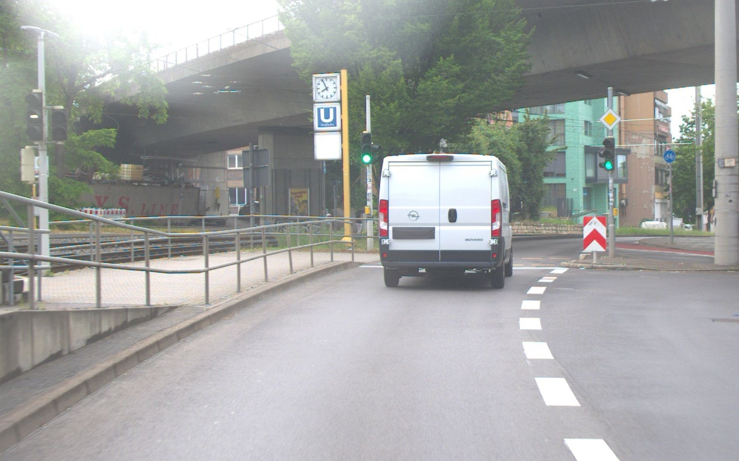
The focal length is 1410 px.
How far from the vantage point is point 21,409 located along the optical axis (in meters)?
9.15

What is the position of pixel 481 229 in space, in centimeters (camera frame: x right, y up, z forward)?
(178, 2, 2225)

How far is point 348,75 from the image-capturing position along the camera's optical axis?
37887 mm

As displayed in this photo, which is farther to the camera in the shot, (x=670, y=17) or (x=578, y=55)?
(x=578, y=55)

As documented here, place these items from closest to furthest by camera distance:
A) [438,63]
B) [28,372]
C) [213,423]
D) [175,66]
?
1. [213,423]
2. [28,372]
3. [438,63]
4. [175,66]

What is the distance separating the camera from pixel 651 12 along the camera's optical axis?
48.3m

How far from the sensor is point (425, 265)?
22.3 m

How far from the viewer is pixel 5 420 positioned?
28.6 feet

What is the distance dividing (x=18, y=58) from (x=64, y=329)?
2291 inches

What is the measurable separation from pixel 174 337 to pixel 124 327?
0.51 m

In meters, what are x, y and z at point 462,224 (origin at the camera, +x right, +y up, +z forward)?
(1.47, 0.09, 22.25)

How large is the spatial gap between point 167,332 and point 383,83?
953 inches

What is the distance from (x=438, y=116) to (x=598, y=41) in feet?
45.6

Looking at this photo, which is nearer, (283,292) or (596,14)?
(283,292)

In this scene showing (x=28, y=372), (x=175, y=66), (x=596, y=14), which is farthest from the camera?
(x=175, y=66)

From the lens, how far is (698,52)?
1891 inches

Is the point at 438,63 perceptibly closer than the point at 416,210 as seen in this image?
No

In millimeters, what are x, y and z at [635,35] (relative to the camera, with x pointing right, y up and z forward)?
(9351, 6816, 49547)

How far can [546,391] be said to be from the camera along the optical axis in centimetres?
1138

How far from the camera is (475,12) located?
130 ft

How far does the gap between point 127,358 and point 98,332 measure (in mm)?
932

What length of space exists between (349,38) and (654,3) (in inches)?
537

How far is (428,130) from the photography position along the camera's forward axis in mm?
40843
